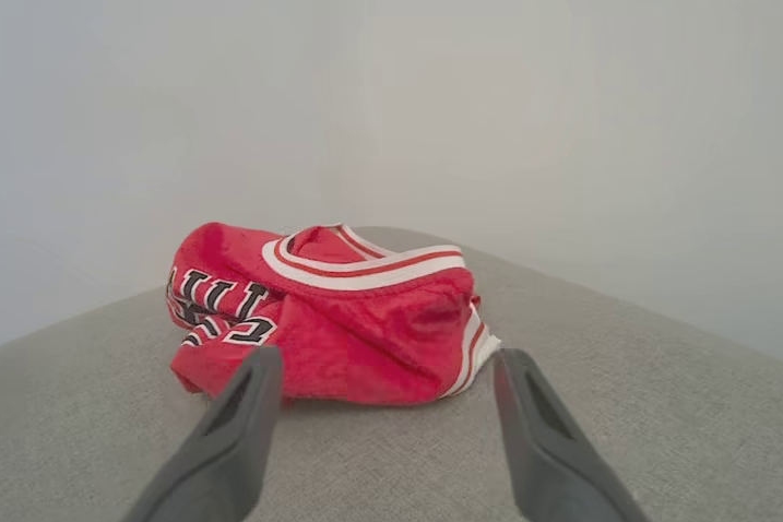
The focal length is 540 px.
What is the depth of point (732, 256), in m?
0.49
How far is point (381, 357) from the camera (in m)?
0.29
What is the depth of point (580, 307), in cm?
39.7
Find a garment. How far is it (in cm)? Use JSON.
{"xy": [365, 311], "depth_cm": 28.3}
